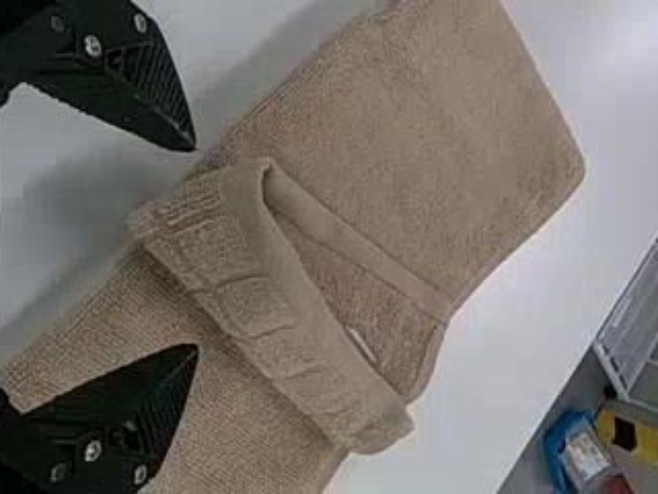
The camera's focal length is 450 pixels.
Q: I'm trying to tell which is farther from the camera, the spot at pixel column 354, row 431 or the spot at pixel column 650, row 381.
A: spot at pixel column 650, row 381
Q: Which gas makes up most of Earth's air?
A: Nitrogen
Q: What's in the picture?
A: A beige towel with its end folded over lies on a white table, with two black gripper jaws reaching in from the left.
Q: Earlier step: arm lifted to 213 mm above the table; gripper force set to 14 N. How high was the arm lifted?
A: The arm was lifted to 213 mm above the table.
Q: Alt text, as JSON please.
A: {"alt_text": "Black gripper jaws beside a partly folded beige towel on a table"}
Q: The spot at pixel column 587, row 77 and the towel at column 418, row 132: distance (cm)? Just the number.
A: 19
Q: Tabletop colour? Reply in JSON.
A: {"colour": "white"}
